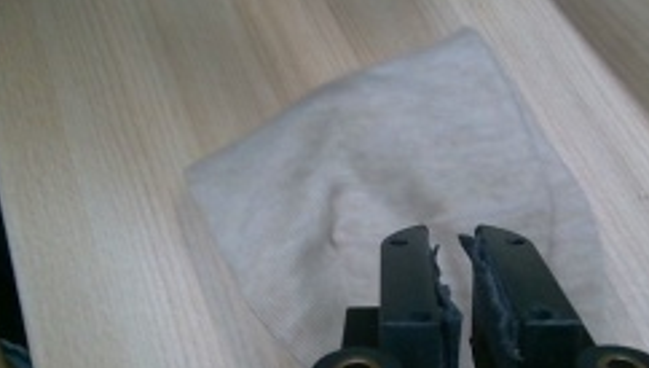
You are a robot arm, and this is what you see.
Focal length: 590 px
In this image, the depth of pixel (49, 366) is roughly 150 millimeters.
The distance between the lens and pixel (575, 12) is 180 millimeters.
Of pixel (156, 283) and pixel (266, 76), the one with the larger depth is pixel (266, 76).
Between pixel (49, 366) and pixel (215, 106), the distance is 83 millimeters.
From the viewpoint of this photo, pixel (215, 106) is 182 millimeters away.
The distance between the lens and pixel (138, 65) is 195 millimeters.
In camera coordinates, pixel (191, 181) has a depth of 166 millimeters.
